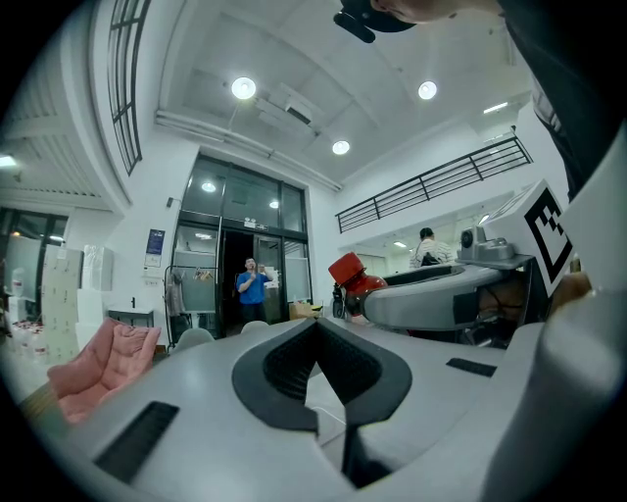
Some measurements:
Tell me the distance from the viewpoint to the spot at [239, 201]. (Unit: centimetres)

354.4 cm

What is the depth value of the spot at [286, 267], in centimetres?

408.1 cm

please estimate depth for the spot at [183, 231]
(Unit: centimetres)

249.1 cm

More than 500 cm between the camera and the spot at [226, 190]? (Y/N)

N

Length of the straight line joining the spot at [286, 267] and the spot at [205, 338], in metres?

3.070 m

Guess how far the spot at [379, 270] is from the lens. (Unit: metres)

7.175 m

